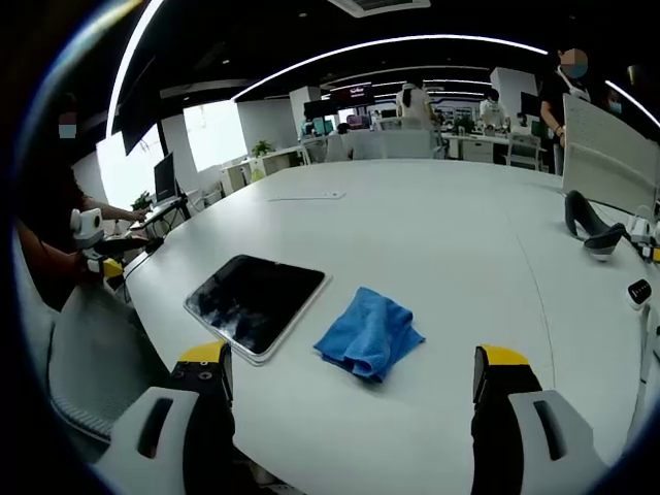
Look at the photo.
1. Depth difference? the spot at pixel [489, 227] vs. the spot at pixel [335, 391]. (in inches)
That's about 7.3 in.
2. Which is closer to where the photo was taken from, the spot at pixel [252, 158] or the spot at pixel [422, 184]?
Going with the spot at pixel [422, 184].
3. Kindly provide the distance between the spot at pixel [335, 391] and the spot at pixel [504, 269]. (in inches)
~10.9 in
